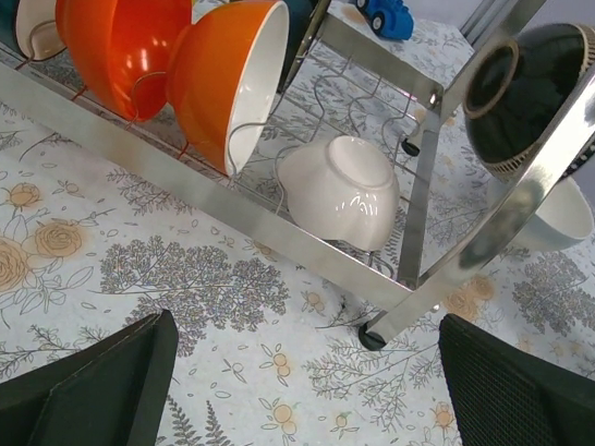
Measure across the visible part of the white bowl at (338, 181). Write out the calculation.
Real size ≈ 8.9 cm
Edges: (278, 171), (397, 204)
Size in the image = sqrt((397 - 278)^2 + (204 - 171)^2) = 123 px
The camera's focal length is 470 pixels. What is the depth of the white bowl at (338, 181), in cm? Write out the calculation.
Distance from the camera = focal length * real size / size in the image = 470 * 8.9 / 123 = 34.0 cm
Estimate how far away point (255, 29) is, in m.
0.27
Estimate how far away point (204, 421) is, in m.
0.28
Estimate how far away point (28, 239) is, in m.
0.29
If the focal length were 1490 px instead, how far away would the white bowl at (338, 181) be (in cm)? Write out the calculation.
Distance from the camera = focal length * real size / size in the image = 1490 * 8.9 / 123 = 107.8 cm
